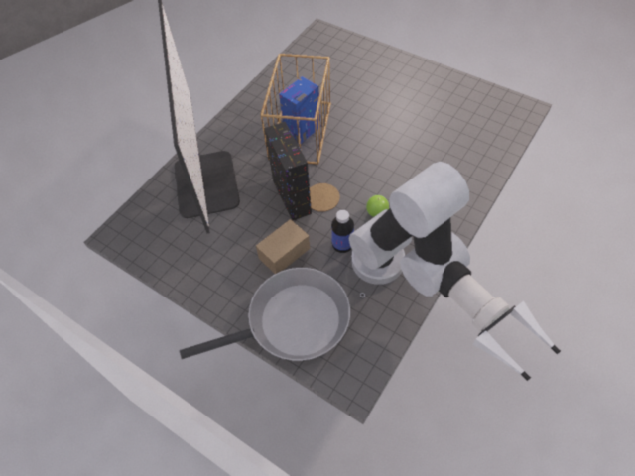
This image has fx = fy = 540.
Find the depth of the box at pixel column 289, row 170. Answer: 1.3 metres
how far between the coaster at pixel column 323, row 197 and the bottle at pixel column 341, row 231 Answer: 0.2 metres
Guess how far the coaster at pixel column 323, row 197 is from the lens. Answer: 1.5 metres
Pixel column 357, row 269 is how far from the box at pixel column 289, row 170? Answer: 0.3 metres
